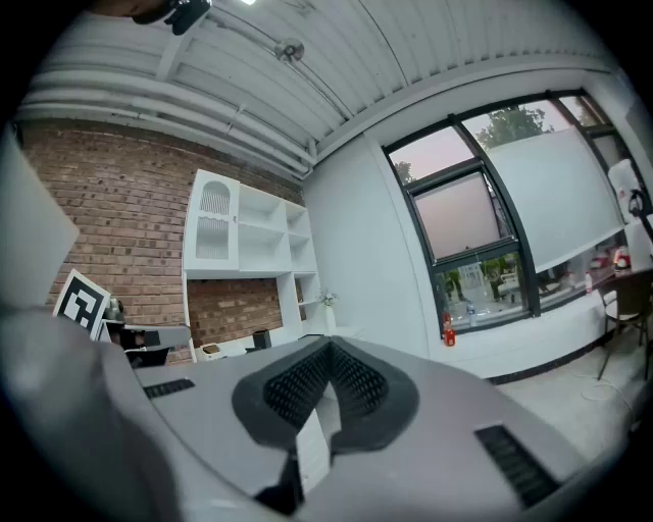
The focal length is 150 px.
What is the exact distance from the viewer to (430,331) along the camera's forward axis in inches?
40.86

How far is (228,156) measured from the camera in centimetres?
126.8

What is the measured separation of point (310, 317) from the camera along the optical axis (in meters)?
1.384

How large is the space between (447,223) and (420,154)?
878 millimetres

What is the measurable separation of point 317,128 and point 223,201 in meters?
1.665

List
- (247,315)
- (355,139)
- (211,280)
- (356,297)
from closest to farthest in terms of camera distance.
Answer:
1. (211,280)
2. (247,315)
3. (356,297)
4. (355,139)

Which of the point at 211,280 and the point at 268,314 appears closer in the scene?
the point at 211,280

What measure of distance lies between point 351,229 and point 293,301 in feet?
2.984

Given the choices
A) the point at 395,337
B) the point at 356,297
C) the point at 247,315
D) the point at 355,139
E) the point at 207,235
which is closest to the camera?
the point at 207,235

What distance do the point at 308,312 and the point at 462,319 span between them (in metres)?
1.457

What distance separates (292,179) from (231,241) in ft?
5.231

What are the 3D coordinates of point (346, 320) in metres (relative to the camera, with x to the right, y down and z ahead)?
(0.164, 0.580, 1.480)

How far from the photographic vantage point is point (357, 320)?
1.413 metres

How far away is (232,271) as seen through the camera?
83.1 centimetres

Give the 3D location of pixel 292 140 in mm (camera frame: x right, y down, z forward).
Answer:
(-501, -1635, 1702)

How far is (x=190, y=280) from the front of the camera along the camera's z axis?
81.8 centimetres

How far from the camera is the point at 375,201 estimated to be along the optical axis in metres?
1.429

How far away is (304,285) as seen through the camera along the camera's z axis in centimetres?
144.9

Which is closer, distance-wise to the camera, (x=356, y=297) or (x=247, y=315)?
(x=247, y=315)

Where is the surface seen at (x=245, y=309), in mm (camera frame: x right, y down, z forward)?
(-655, 362, 1078)

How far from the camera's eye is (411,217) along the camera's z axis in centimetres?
125.5

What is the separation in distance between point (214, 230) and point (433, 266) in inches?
68.35

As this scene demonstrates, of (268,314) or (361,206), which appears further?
(361,206)
